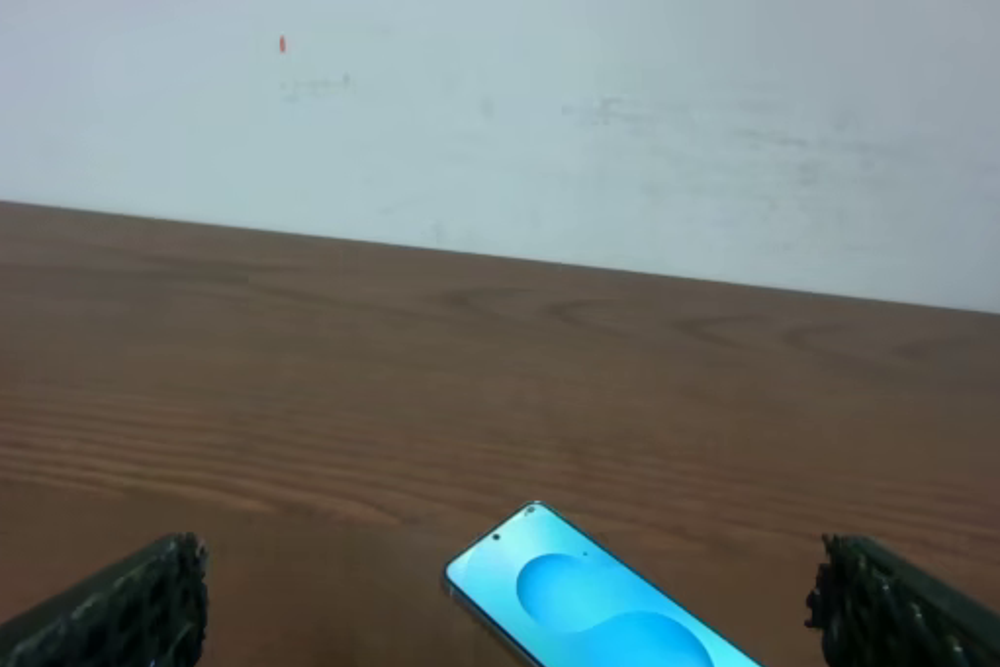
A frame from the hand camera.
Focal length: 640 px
Operator: Tell me how far the end effector's fingertips are from the phone.
Robot: approximately 19.5 centimetres
